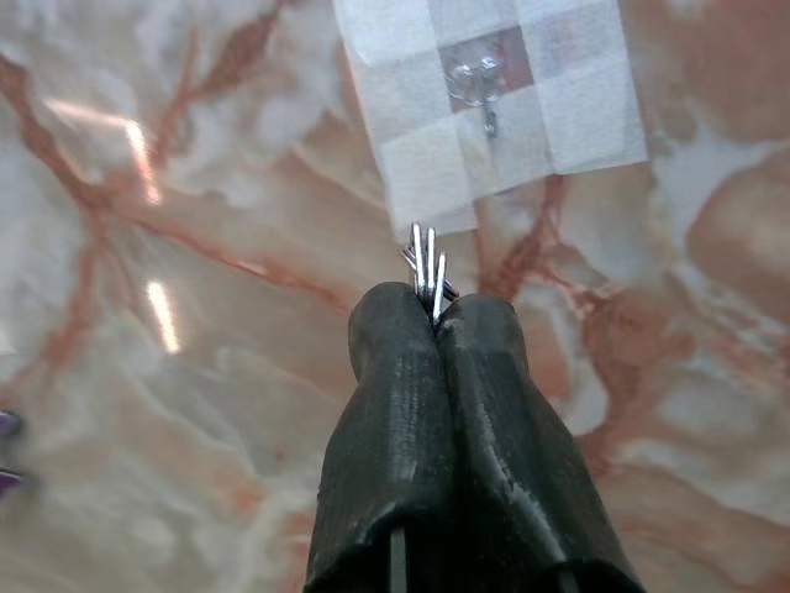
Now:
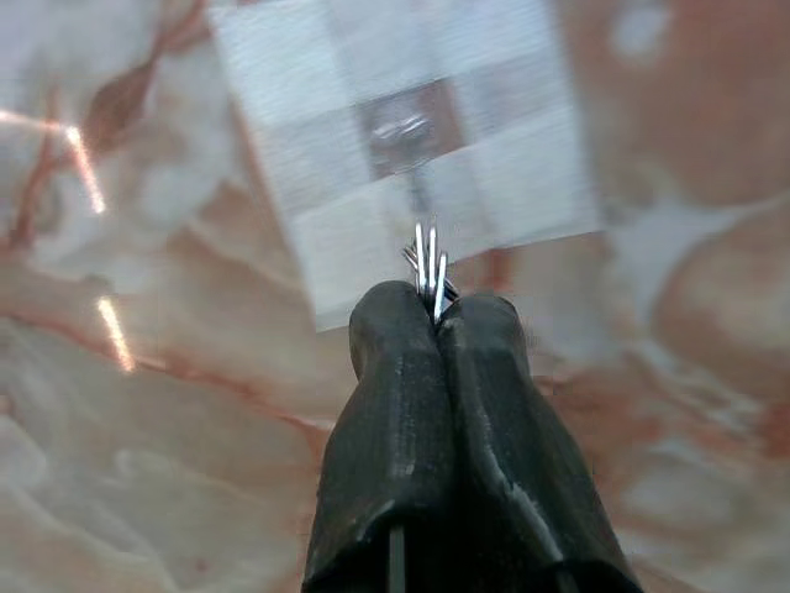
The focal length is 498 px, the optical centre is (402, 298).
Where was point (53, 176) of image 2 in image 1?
[189, 105]
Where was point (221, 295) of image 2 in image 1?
[316, 211]
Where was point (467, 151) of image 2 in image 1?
[531, 89]
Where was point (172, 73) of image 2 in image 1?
[291, 20]
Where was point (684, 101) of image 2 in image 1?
[725, 47]
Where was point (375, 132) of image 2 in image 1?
[456, 71]
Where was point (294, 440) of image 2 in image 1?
hidden
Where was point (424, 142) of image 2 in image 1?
[496, 81]
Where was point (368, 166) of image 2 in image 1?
[448, 100]
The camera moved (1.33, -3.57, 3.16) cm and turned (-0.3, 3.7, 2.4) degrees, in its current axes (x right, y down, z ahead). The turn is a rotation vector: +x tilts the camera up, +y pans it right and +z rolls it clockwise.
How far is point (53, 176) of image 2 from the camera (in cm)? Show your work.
In image 1: (189, 105)
Lens distortion: small
Corrected for the turn = (189, 105) rotated by (0.3, -3.7, -2.4) degrees = (141, 106)
Disparity in x = 141 − 53 = 88 px
Pixels from centre = 141 − 402 = -261 px
Depth = (focal length × move right − pixels from centre × move ahead) / disparity = (498 × 1.33 − (-261) × 3.16) / 88 = (662.34 − (-824.76)) / 88 = 1487.1 / 88 = 16.9 cm
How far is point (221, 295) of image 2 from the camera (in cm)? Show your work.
In image 1: (316, 211)
Lens distortion: small
Corrected for the turn = (316, 211) rotated by (0.3, -3.7, -2.4) degrees = (279, 212)
Disparity in y = 212 − 295 = -83 px
Pixels from centre = 212 − 298 = -86 px
Depth = (focal length × move down − pixels from centre × move ahead) / disparity = (498 × (-3.57) − (-86) × 3.16) / (-83) = (-1777.86 − (-271.76)) / (-83) = -1506.1 / (-83) = 18.1 cm
